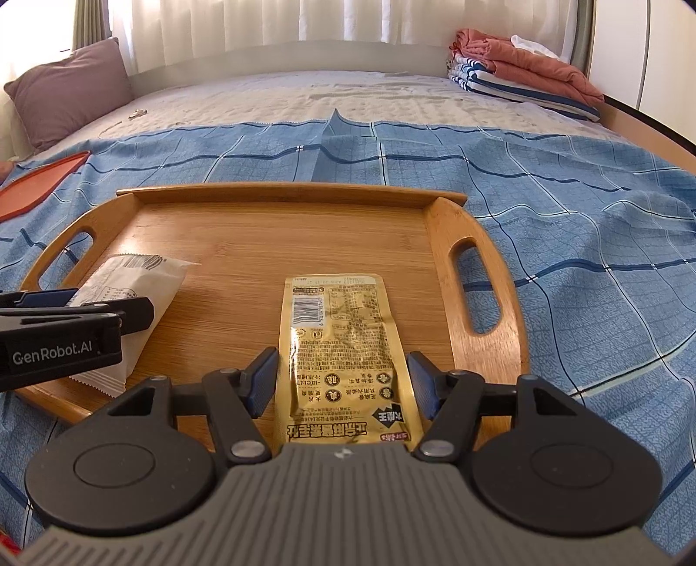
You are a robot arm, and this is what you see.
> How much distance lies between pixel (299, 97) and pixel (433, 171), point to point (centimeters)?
55.5 centimeters
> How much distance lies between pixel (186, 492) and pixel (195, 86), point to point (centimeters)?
149.3 centimeters
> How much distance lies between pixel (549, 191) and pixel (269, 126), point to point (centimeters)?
46.2 centimeters
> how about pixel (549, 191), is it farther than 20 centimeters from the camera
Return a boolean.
True
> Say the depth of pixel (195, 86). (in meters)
1.106 meters
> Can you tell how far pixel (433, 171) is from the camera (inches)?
13.7 inches
